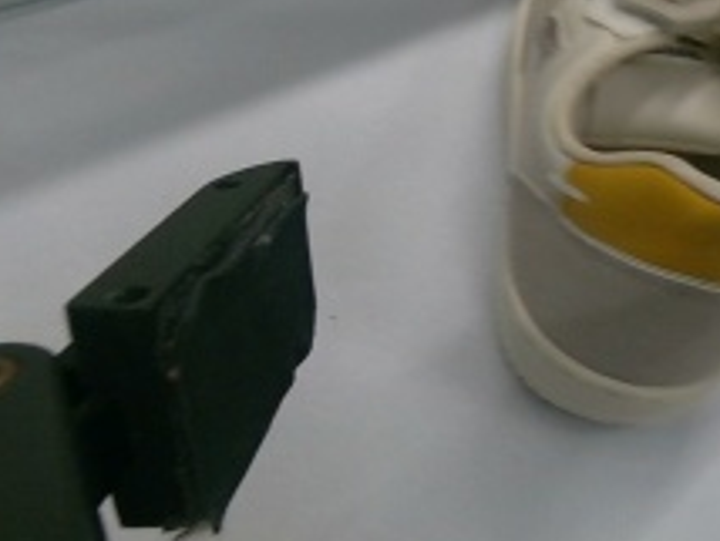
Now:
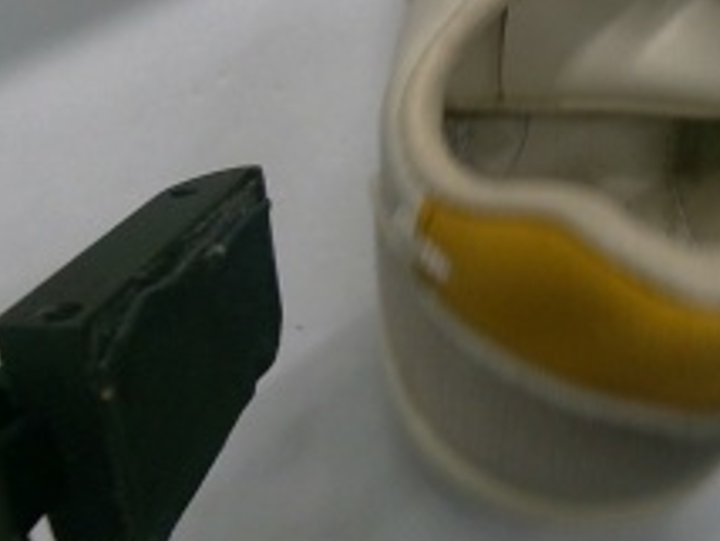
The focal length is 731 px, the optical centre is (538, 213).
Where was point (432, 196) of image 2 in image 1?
[575, 158]
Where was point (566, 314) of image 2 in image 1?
[654, 213]
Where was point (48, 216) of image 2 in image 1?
hidden
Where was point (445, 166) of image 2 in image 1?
[580, 146]
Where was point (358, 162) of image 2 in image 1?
[468, 188]
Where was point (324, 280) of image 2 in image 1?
[446, 260]
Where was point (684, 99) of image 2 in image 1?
[702, 139]
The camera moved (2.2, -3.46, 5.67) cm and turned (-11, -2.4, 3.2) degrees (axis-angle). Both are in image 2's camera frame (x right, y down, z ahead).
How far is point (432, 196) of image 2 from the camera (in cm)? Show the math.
Match in image 1: (575, 158)
Lens distortion: small
Corrected for the turn = (575, 158) rotated by (11, 2.4, -3.2) degrees = (600, 10)
Parallax in y = 10 − 196 = -186 px
Pixels from centre = 10 − 213 = -203 px
Depth = (focal length × move down − pixels from centre × move ahead) / parallax = (731 × (-3.46) − (-203) × 5.67) / (-186) = (-2529.26 − (-1151.01)) / (-186) = -1378.25 / (-186) = 7.4 cm
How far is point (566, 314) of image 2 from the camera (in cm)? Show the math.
Match in image 1: (654, 213)
Lens distortion: small
Corrected for the turn = (654, 213) rotated by (11, 2.4, -3.2) degrees = (684, 63)
Parallax in y = 63 − 314 = -251 px
Pixels from centre = 63 − 213 = -150 px
Depth = (focal length × move down − pixels from centre × move ahead) / parallax = (731 × (-3.46) − (-150) × 5.67) / (-251) = (-2529.26 − (-850.5)) / (-251) = -1678.76 / (-251) = 6.7 cm
